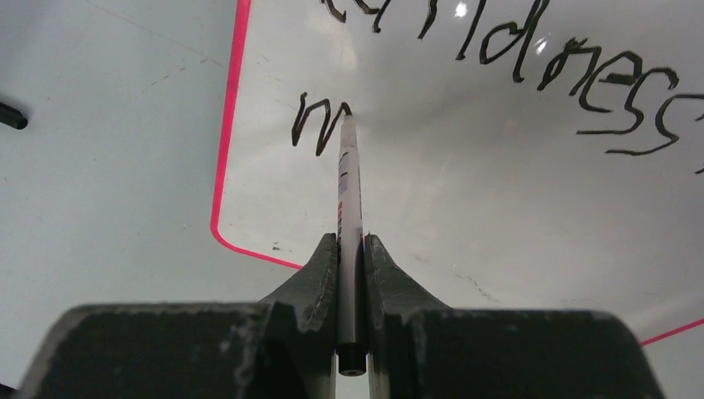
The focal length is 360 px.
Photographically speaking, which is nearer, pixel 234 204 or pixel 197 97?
pixel 234 204

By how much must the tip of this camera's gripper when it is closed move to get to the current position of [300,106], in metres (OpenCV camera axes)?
(-0.029, -0.067, 0.041)

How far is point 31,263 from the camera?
0.934 ft

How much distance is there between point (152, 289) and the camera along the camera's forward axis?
30.2 centimetres

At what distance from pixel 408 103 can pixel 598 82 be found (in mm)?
90

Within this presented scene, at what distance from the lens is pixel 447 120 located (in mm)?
189

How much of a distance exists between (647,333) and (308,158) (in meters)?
0.354

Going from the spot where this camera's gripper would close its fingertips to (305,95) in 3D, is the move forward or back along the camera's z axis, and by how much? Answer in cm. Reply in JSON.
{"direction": "forward", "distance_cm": 3.6}

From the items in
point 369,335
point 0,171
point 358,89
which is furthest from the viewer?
point 0,171

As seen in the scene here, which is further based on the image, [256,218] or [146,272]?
[146,272]

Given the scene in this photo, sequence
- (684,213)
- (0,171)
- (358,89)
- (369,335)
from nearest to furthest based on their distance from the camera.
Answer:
(369,335), (358,89), (684,213), (0,171)

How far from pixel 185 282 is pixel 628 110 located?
331mm

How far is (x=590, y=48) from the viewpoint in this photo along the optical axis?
15.7 cm

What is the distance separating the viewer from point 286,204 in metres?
0.247

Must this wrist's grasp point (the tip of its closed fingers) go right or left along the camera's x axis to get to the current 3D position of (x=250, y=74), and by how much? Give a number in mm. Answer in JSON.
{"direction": "left", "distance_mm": 52}

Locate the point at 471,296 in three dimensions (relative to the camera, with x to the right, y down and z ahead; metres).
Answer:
(0.101, 0.083, 0.311)

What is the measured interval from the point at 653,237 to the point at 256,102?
270mm

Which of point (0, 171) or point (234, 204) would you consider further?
point (0, 171)

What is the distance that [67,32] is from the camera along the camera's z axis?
0.946 feet

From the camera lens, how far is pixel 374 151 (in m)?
0.208

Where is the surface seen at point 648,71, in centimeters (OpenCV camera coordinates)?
(13.5, -5.9, 16.2)

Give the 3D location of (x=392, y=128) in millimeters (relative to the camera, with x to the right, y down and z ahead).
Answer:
(20, -40, 196)

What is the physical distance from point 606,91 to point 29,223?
0.406 m

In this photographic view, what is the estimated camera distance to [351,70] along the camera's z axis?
0.174 meters

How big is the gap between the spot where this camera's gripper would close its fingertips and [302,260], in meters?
0.154

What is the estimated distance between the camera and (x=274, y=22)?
161 millimetres
